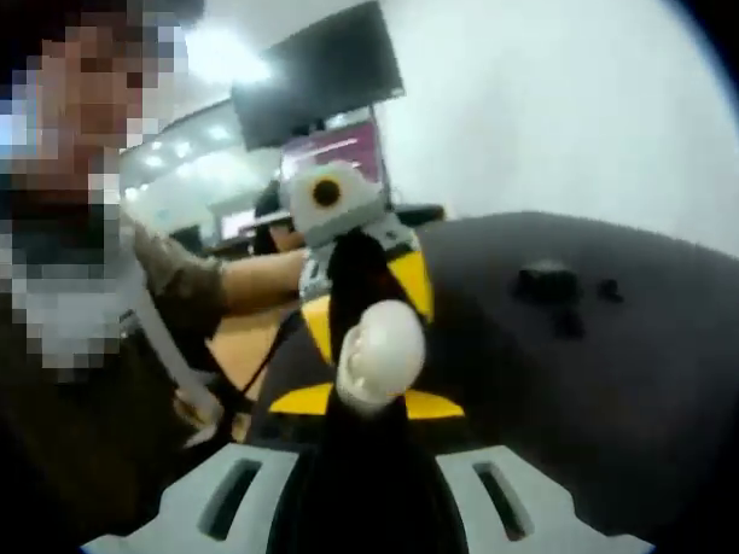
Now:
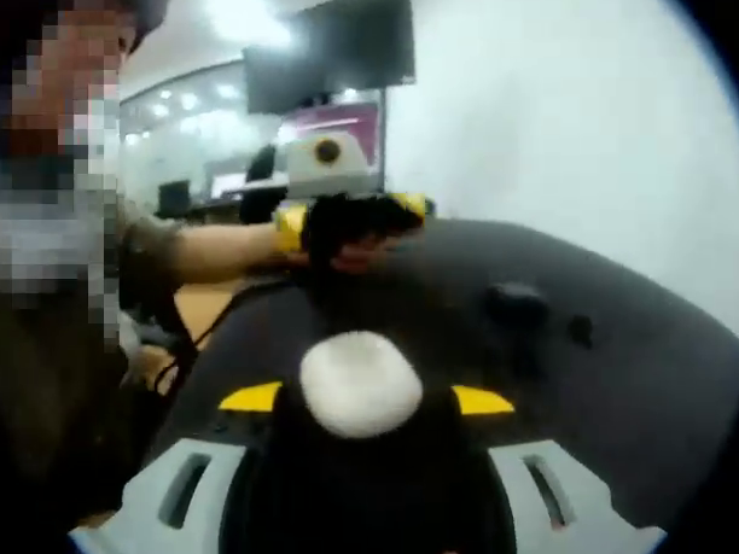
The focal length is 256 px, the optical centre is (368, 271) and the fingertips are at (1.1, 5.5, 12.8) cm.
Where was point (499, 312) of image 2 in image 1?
[535, 287]
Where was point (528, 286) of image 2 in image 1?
[556, 261]
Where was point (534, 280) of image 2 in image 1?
[559, 256]
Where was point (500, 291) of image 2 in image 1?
[533, 270]
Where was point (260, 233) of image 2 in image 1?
[296, 256]
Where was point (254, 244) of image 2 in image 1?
[293, 267]
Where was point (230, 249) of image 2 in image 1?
[272, 275]
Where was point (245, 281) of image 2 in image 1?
[287, 309]
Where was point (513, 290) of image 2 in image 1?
[544, 266]
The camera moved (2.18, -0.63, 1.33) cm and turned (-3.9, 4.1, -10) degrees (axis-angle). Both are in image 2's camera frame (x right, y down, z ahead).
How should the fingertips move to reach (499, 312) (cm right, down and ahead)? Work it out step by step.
Match in image 1: (535, 287)
Lens distortion: too large to triangulate
Depth ~ 18.7 cm
Right of the camera ~ 10.6 cm
Down from the camera ~ 3.3 cm
Offset = (right, down, depth) - fingertips = (10.6, 3.3, 18.7) - (1.1, 5.5, 12.8) = (9.5, -2.2, 5.9) cm
Would the fingertips close on that exact spot? no
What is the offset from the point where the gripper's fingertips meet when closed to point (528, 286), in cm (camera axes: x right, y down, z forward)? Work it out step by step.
Match in image 1: (556, 261)
Lens distortion: too large to triangulate
Depth ~ 19.5 cm
Right of the camera ~ 14.2 cm
Down from the camera ~ 1.3 cm
Offset = (right, down, depth) - fingertips = (14.2, 1.3, 19.5) - (1.1, 5.5, 12.8) = (13.1, -4.2, 6.7) cm
Would the fingertips close on that exact spot? no
